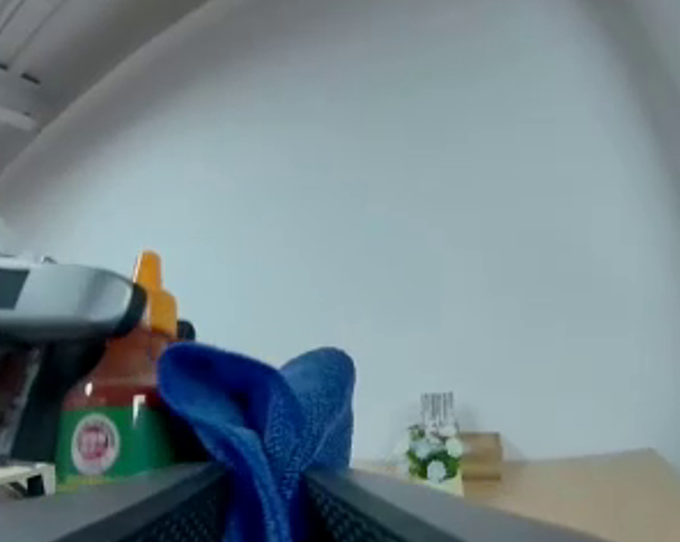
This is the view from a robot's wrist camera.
- Estimate depth: the spot at <42, 288>. Use centimeters. Use a full sentence.
- In this image, the depth of the spot at <42, 288> is roughly 10.0 cm.
- Which is nearest the camera out of the bottle at <116, 414> and the spot at <419, 377>? Use a full sentence.
- Looking at the bottle at <116, 414> and the spot at <419, 377>, the camera sits closer to the bottle at <116, 414>.
- The spot at <42, 354> and the spot at <207, 14>: which is further from the camera? Use a full sentence.
- As for the spot at <42, 354> and the spot at <207, 14>, the farther away is the spot at <207, 14>.
- As seen in the photo, which lies farther from the camera: the spot at <122, 40> or the spot at <451, 157>? Use a full sentence.
- Comparing the spot at <451, 157> and the spot at <122, 40>, the more distant object is the spot at <122, 40>.
- What is the distance between the camera and the spot at <127, 198> (centimeters)? Use a full sentence.
- The range from the camera to the spot at <127, 198> is 138.7 cm.
